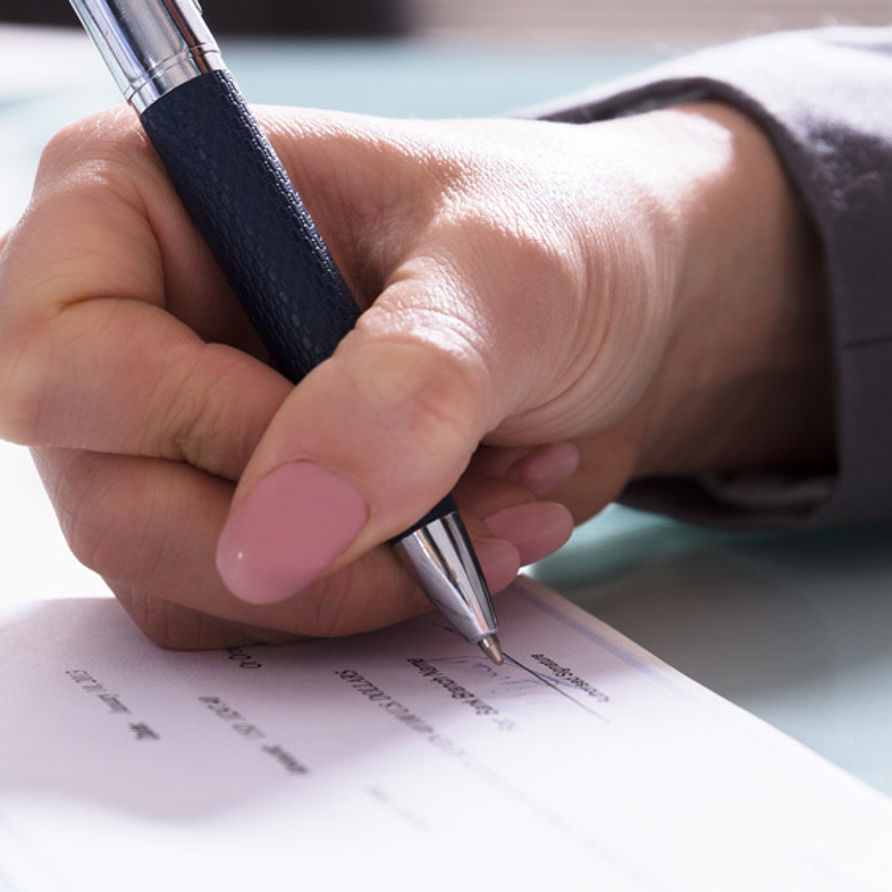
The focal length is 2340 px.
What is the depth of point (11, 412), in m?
0.270
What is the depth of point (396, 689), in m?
0.268
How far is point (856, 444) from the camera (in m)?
0.326
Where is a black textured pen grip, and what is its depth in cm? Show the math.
Location: (252, 219)
Opposite edges: (179, 86), (325, 358)
Apparent span = √((325 − 179)² + (358 − 86)²) = 309 px
Real span ≈ 3.6 cm
Distance from the camera = focal length × real span ÷ apparent span = 2340 × 3.6 ÷ 309 = 27.3 cm
